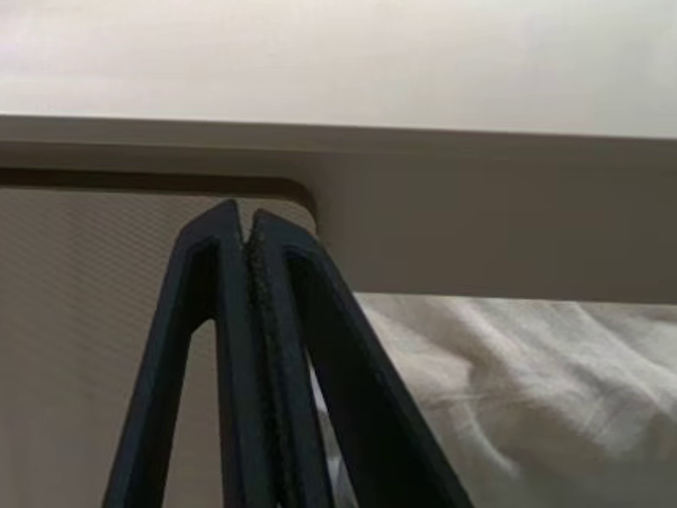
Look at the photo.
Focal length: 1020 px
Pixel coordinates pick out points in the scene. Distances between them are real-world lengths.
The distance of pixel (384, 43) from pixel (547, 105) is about 8.4 cm.
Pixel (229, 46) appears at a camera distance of 49.3 cm.
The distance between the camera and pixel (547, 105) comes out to 48.1 cm.
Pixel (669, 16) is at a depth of 56.1 cm.
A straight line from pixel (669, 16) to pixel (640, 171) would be 12.0 cm long.
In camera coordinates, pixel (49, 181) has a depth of 45.7 cm.
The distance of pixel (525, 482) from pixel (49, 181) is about 48.9 cm.
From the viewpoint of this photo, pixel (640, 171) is 48.3 cm away.
